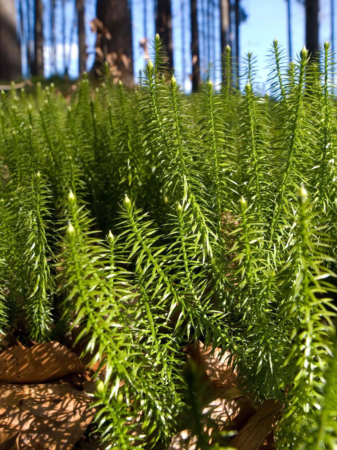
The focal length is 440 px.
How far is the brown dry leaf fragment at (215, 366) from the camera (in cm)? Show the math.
Edge pixels: (199, 341), (233, 384)
True size ≈ 2.3 cm
Apparent size = √((233 − 199)² + (384 − 341)²) = 55 px
Depth = focal length × true size / apparent size = 440 × 2.3 / 55 = 18.4 cm
